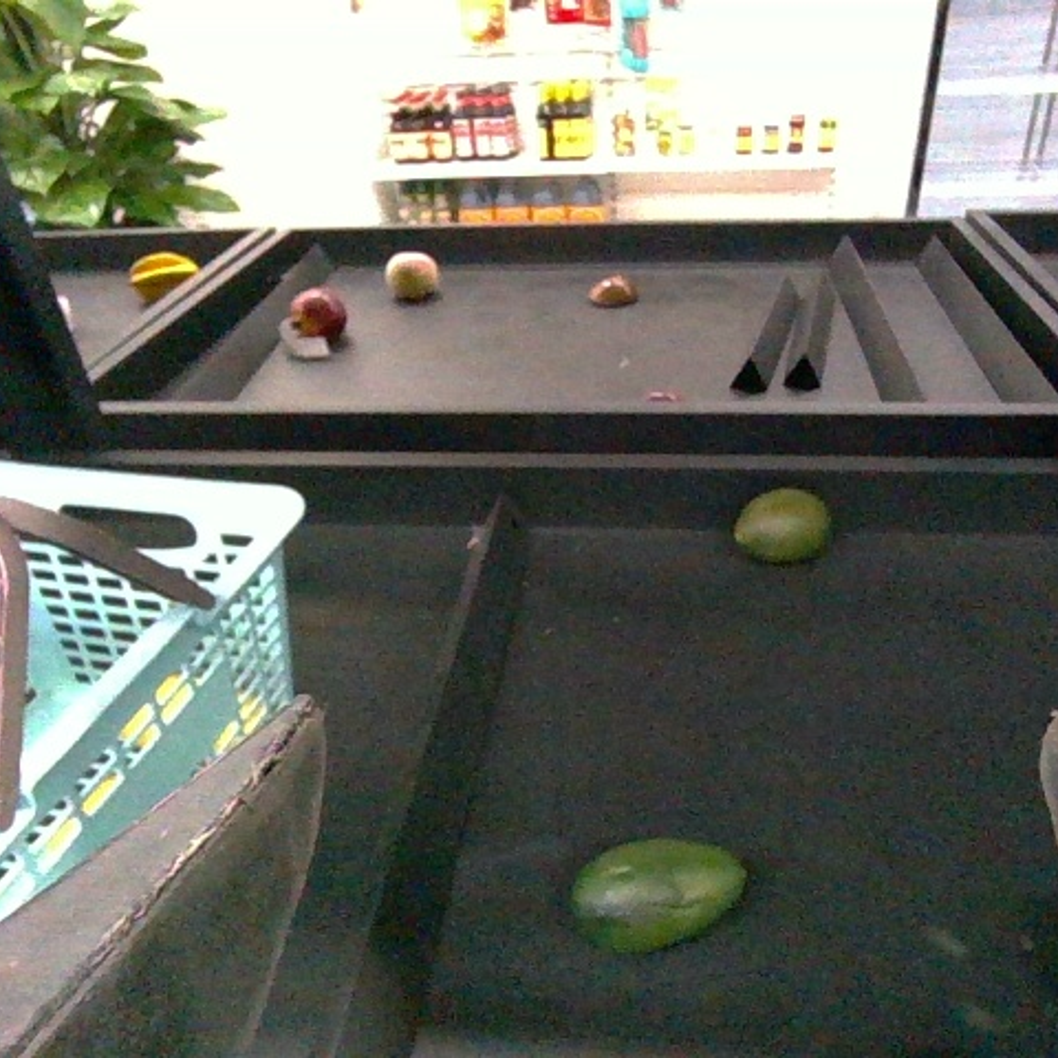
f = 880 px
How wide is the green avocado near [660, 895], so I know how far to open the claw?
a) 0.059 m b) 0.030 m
a

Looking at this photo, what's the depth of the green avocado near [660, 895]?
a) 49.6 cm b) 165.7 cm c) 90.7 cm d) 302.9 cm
a

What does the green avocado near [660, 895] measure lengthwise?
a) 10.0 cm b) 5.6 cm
a

